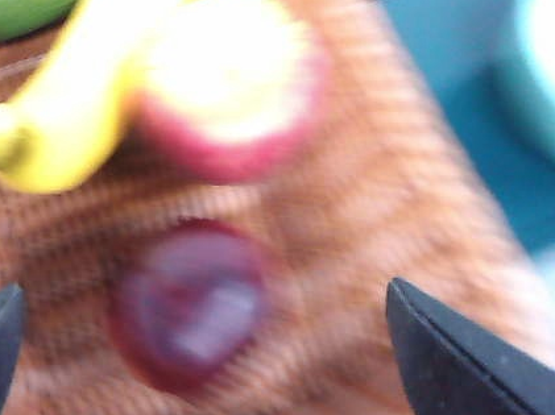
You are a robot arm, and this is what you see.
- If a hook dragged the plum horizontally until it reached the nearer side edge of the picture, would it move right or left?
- Left.
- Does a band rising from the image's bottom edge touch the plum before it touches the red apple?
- Yes.
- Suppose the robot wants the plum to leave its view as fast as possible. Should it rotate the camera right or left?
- Right.
